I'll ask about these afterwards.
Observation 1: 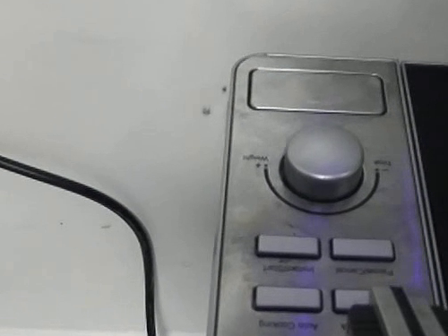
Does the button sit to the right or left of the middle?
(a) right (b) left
a
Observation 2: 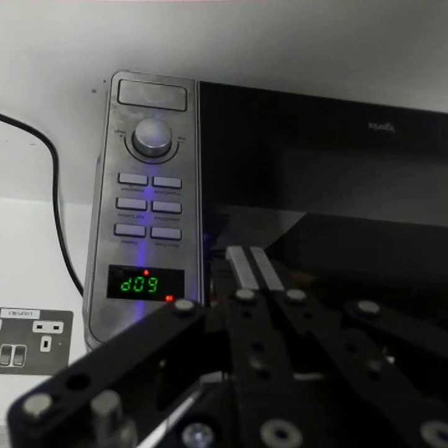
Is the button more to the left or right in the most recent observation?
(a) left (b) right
a
